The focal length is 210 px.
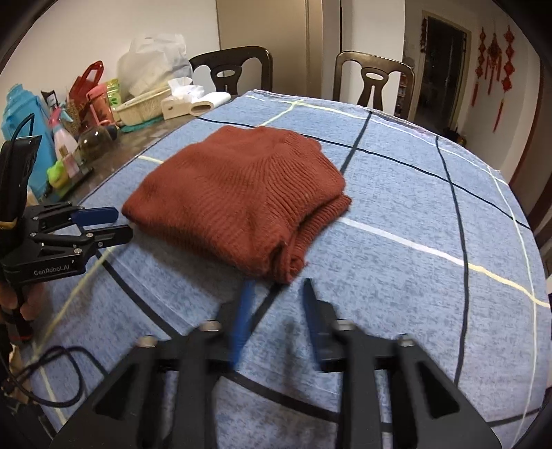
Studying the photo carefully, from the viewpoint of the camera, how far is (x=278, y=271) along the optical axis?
0.140 metres

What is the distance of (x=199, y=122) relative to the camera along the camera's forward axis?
0.372 metres

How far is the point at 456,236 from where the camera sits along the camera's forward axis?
16.9 cm

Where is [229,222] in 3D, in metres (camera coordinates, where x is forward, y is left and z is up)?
(0.143, 0.030, 0.006)

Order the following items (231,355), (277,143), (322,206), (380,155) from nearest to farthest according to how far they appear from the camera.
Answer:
(231,355) < (322,206) < (277,143) < (380,155)

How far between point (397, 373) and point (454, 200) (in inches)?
10.48

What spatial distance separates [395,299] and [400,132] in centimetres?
35.8

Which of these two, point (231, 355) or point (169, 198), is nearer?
point (231, 355)

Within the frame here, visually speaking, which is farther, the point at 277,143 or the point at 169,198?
the point at 277,143

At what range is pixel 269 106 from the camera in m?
0.420

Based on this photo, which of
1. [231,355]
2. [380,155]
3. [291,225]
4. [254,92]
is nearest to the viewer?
[231,355]

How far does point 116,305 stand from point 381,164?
1.120 feet

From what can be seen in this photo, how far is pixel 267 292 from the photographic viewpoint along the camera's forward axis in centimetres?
14.7

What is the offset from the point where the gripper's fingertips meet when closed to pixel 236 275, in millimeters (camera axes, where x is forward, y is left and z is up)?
(27, 29, 4)

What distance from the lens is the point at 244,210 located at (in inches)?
5.99

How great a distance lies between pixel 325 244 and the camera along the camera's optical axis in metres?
0.172

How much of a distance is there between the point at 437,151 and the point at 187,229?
439 millimetres

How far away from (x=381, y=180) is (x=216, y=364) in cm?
25.2

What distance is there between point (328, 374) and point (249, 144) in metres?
0.244

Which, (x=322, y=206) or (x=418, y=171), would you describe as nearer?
(x=322, y=206)

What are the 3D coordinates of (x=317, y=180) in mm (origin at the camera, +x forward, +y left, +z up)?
(175, -37, 44)

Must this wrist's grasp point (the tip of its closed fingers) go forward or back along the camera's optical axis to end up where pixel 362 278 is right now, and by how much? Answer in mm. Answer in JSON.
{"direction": "forward", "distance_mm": 21}

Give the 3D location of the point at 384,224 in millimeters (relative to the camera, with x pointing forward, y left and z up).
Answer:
(185, -107, 7)

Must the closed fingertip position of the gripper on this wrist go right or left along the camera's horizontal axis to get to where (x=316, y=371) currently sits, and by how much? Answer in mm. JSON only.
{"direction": "right", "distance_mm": 25}

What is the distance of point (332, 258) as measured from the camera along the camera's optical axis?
163mm

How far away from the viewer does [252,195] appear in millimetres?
160

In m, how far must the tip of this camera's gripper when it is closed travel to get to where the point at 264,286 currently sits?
0.023
